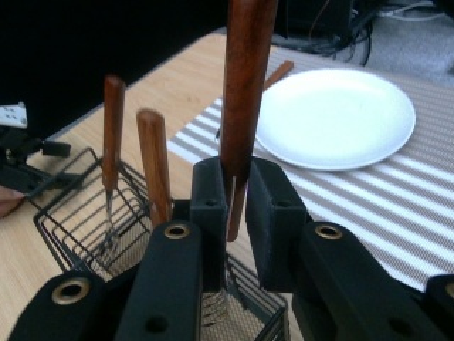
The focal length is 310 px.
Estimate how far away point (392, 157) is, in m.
0.361
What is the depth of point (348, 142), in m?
0.385
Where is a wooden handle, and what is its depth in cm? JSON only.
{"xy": [151, 120], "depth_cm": 16.1}
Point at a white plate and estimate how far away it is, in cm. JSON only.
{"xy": [336, 118], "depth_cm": 41.6}
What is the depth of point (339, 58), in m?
1.507
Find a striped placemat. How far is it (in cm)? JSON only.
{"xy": [417, 202], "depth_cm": 31.8}
